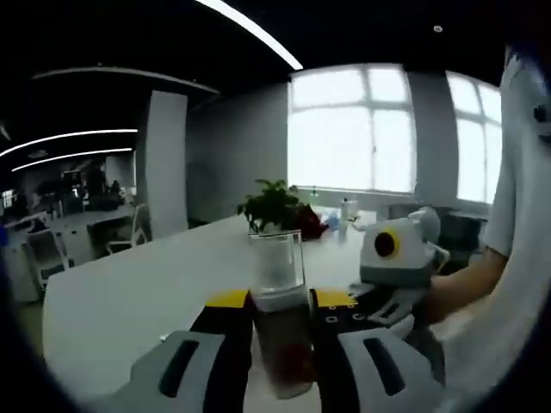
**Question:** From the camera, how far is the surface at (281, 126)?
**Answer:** Approximately 2.5 metres.

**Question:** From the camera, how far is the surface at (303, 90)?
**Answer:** Approximately 2.3 metres.

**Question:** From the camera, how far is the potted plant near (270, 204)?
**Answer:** Approximately 1.0 metres.

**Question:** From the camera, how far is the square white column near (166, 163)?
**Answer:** Approximately 2.4 metres.

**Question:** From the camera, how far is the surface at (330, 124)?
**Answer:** Approximately 2.2 metres.

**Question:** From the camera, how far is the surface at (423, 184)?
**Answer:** Approximately 1.7 metres.

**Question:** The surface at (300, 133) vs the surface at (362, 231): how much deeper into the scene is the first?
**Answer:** About 1.3 metres.

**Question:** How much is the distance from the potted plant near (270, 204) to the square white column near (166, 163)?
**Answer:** ~2.3 metres

